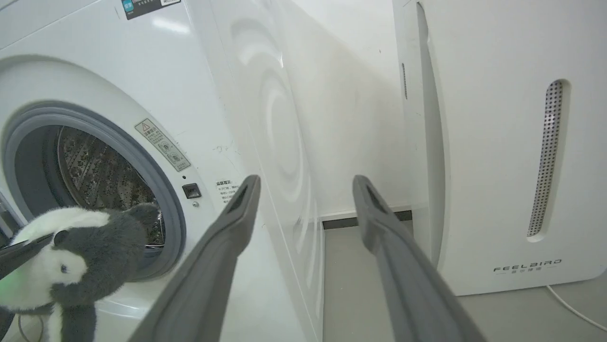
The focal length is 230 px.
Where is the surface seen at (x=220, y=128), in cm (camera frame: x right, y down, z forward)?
(-9.6, -4.8, 27.4)

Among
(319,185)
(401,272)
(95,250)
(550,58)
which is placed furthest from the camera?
(319,185)

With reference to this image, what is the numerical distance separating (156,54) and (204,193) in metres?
0.182

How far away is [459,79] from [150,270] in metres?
0.627

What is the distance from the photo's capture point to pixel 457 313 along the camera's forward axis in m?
0.056

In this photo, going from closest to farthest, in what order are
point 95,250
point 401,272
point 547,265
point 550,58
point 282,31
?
point 401,272 < point 95,250 < point 550,58 < point 547,265 < point 282,31

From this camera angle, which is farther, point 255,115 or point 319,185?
point 319,185

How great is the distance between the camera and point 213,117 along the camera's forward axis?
0.270m

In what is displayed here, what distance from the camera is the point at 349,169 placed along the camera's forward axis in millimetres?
824

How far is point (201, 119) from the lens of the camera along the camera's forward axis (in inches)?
10.72

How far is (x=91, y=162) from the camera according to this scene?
49.0 centimetres

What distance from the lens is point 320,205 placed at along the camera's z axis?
902mm

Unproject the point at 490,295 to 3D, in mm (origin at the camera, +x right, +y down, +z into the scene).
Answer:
(468, 314, 558)

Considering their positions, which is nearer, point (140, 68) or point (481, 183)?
point (140, 68)

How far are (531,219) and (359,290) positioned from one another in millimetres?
444

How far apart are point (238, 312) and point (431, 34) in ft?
1.833

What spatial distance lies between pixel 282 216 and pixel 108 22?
343mm

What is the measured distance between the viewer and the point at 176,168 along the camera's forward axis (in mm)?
327

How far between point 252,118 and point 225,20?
12.9cm

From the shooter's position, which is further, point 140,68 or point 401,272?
point 140,68

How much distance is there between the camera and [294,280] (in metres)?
0.413

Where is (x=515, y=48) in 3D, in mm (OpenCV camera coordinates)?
(321, -181, 333)

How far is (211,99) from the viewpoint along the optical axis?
262mm
